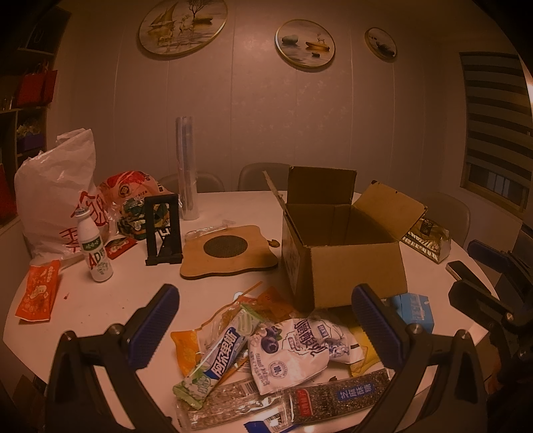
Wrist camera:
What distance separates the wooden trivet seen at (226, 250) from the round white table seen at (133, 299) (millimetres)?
Just about 211mm.
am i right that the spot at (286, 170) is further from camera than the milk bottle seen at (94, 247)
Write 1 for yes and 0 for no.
1
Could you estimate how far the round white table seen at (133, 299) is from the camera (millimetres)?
Estimated at 269mm.
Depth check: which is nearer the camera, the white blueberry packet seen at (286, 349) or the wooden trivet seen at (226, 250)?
The closer one is the white blueberry packet.
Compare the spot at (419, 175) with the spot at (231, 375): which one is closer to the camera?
That's the spot at (231, 375).
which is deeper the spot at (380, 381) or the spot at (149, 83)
Farther: the spot at (149, 83)
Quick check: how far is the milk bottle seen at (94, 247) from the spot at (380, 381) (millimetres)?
467mm
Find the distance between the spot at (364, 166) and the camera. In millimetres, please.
The depth is 1293mm.
